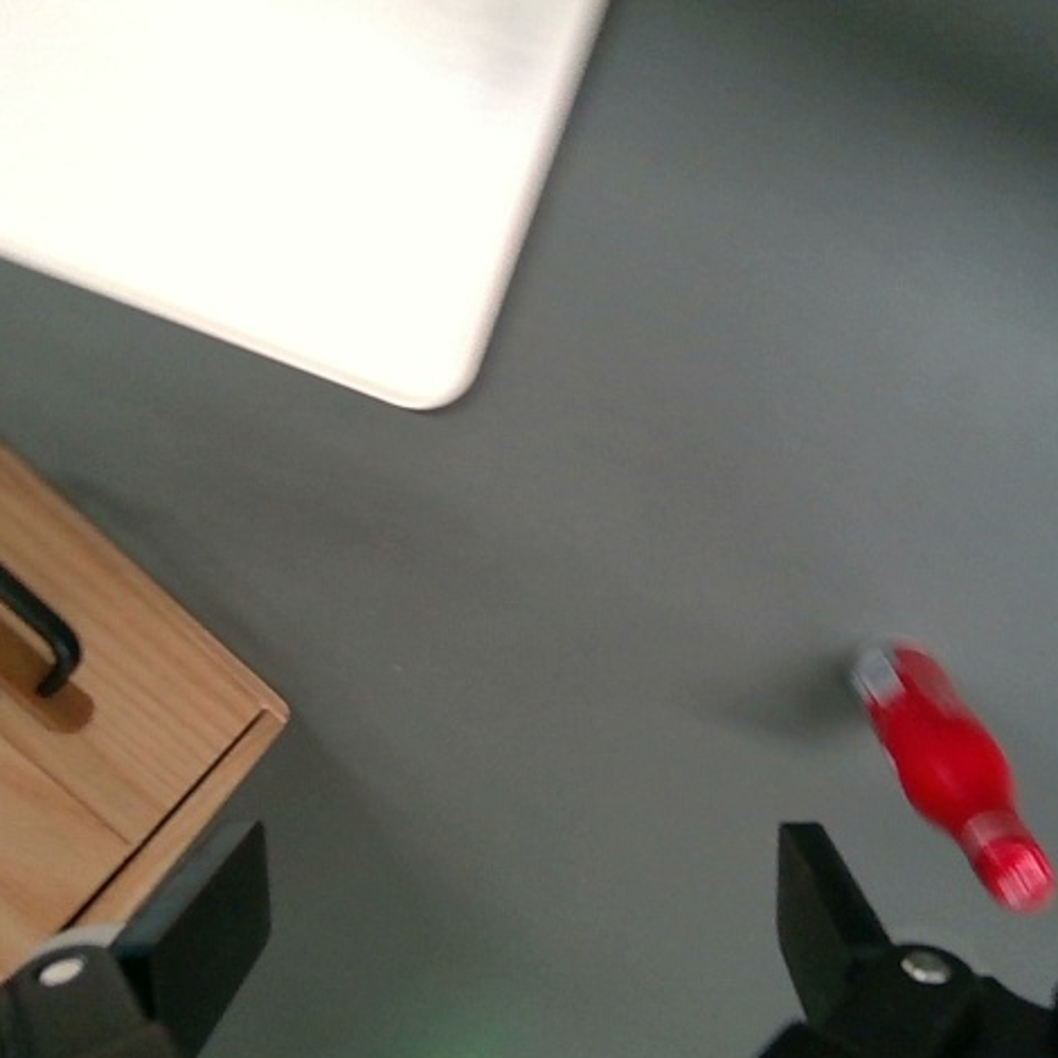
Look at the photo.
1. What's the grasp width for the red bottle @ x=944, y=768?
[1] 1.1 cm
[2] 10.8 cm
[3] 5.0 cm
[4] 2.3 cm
[3]
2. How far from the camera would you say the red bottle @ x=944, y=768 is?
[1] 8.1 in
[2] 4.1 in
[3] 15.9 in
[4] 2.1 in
[3]
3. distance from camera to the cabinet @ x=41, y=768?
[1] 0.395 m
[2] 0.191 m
[1]
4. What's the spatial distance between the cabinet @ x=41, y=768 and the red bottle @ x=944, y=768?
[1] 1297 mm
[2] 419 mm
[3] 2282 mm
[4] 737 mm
[2]
